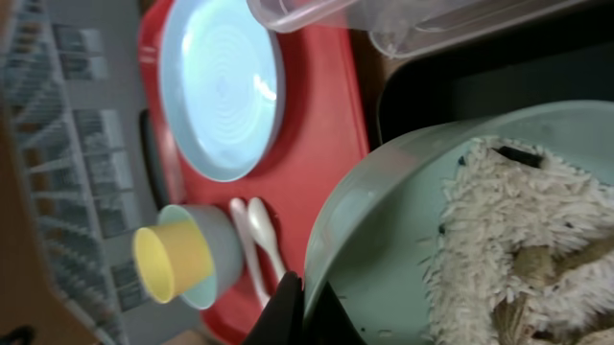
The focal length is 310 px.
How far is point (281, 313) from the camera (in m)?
0.066
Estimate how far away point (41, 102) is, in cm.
56.8
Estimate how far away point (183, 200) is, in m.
0.405
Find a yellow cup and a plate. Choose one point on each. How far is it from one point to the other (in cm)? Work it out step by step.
Yellow cup: at (171, 247), depth ≈ 27.6 cm
Plate: at (223, 81), depth ≈ 30.1 cm
Difference in the image plane ≈ 16.0 cm
Depth difference = 30.1 - 27.6 = 2.5 cm
Total distance = √(difference in the image plane² + depth difference²) = √(16.0² + 2.5²) = 16.2 cm
